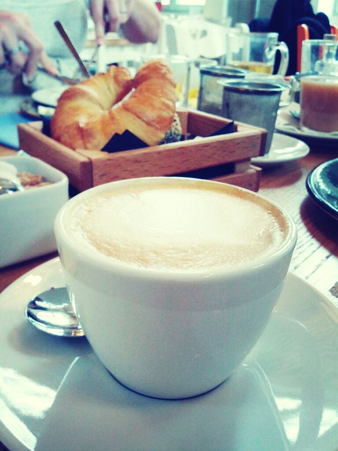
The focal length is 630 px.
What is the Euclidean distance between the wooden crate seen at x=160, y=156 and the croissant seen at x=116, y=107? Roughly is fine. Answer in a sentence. A straight line from the wooden crate seen at x=160, y=156 to the croissant seen at x=116, y=107 would be 7cm long.
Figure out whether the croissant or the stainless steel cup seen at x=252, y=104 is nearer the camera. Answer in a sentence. Checking the stainless steel cup seen at x=252, y=104 against the croissant, the one with less depth is the croissant.
